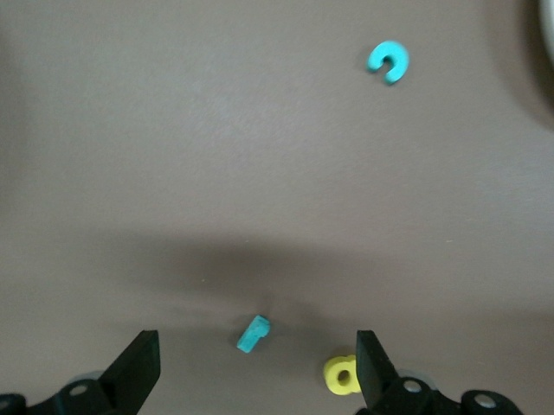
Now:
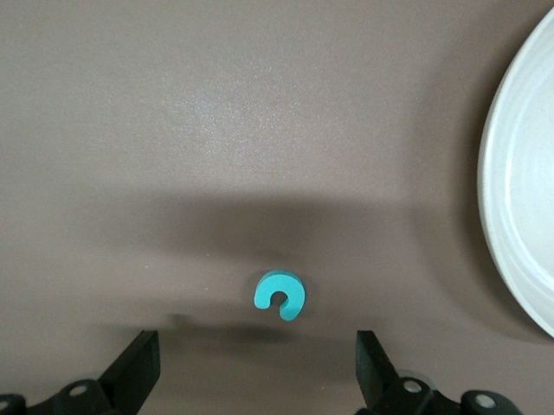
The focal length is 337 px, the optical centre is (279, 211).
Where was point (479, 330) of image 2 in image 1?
[527, 122]
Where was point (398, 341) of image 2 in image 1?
[467, 122]
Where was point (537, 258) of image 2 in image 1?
out of view
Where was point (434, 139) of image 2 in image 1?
out of view
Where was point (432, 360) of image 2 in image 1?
[490, 143]
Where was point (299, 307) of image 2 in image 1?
[401, 72]
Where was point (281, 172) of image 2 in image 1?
out of view
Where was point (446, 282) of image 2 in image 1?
[506, 78]
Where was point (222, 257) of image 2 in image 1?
[342, 29]
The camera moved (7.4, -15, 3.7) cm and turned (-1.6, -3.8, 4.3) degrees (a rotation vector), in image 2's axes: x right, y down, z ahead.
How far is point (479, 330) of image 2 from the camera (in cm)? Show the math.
In image 1: (527, 122)
Lens distortion: small
Without the rotation = (527, 122) rotated by (1.6, 3.8, -4.3) degrees = (557, 86)
Parallax in y = 86 - 330 = -244 px
Pixels from centre = 86 - 211 = -125 px
Depth = (focal length * move down - pixels from centre * move ahead) / parallax = (337 * (-15) - (-125) * 3.7) / (-244) = (-5055 - (-462.5)) / (-244) = -4592.5 / (-244) = 18.8 cm
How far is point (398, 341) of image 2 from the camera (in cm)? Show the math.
In image 1: (467, 122)
Lens distortion: small
Without the rotation = (467, 122) rotated by (1.6, 3.8, -4.3) degrees = (491, 93)
Parallax in y = 93 - 341 = -248 px
Pixels from centre = 93 - 211 = -118 px
Depth = (focal length * move down - pixels from centre * move ahead) / parallax = (337 * (-15) - (-118) * 3.7) / (-248) = (-5055 - (-436.6)) / (-248) = -4618.4 / (-248) = 18.6 cm
